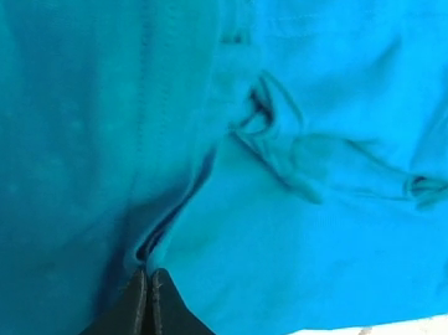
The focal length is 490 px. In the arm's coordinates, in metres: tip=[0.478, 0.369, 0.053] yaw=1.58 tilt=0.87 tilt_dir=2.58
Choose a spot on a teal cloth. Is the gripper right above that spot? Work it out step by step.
Teal cloth: pixel (17, 111)
Spot straight below the gripper: (131, 270)
Gap right in the image ~ -0.033 m
Gap up in the image ~ 0.050 m
Image right, in the arm's axes = (cos(yaw), sin(yaw)) = (cos(1.58), sin(1.58)) = (-0.009, 1.000)
Image up, in the arm's axes = (-sin(yaw), cos(yaw)) = (-1.000, -0.009)
Move = gap right * image right + gap up * image up = -0.033 * (-0.009, 1.000) + 0.050 * (-1.000, -0.009) = (-0.050, -0.033) m
Target = tip + move = (0.478, 0.369) + (-0.050, -0.033) = (0.428, 0.336) m
Distance to move = sqrt((-0.050)**2 + (-0.033)**2) = 0.060 m
Lined up (within 0.02 m)? 0.060 >= 0.02, so no
